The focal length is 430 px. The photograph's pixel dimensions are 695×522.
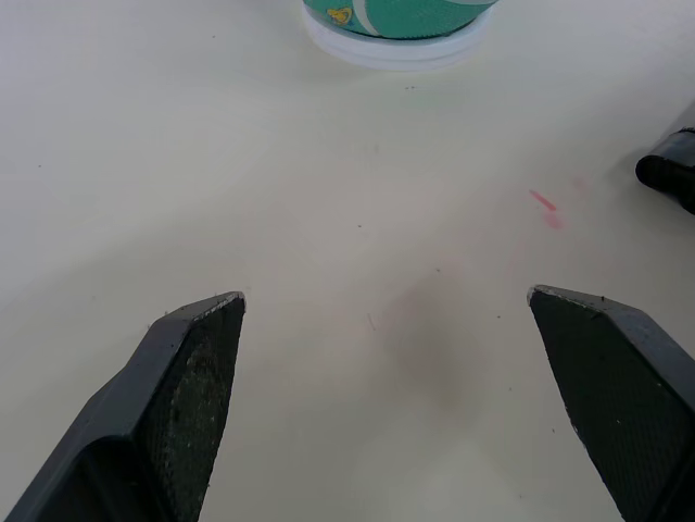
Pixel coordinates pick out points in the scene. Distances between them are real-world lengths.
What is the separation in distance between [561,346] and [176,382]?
7.4 centimetres

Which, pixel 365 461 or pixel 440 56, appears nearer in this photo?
pixel 365 461

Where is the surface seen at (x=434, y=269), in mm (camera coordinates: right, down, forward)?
(29, 2, 147)

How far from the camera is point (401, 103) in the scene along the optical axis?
0.198 metres

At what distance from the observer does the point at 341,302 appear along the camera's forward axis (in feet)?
0.459

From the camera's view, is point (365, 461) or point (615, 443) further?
point (365, 461)

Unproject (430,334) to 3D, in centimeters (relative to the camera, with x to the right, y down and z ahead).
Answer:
(2.5, 2.2, 13.3)

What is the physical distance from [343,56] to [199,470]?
0.662 ft

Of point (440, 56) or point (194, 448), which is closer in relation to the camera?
point (194, 448)

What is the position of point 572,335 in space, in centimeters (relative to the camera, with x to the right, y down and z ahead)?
(4.4, 1.4, 8.4)

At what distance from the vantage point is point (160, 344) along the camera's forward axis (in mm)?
68

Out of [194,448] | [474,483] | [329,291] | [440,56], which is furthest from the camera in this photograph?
[440,56]

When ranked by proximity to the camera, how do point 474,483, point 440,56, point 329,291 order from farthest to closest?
point 440,56 > point 329,291 > point 474,483

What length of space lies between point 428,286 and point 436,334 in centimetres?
1.8

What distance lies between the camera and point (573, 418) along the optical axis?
8.4 centimetres

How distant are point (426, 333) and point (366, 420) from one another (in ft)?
0.107

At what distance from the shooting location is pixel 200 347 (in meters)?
0.073

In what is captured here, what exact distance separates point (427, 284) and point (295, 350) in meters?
0.049

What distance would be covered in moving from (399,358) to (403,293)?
0.076ft

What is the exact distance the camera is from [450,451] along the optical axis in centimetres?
11.2

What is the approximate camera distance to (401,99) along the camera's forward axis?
199 millimetres

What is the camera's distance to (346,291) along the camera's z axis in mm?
143

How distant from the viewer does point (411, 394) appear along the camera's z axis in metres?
0.123
